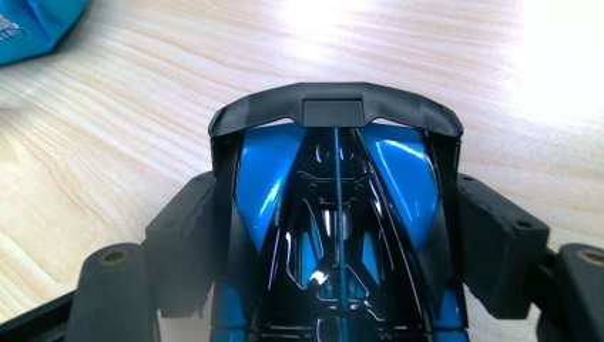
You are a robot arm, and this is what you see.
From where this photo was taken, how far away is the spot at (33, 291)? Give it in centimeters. Close to 13cm.
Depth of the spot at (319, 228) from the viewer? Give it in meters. Close to 0.07m.
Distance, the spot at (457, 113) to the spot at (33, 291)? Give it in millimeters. Looks like 202mm.
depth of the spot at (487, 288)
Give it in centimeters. About 7cm from the camera.
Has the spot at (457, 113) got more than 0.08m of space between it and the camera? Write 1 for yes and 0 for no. 1
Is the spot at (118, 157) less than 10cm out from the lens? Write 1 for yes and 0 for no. 0
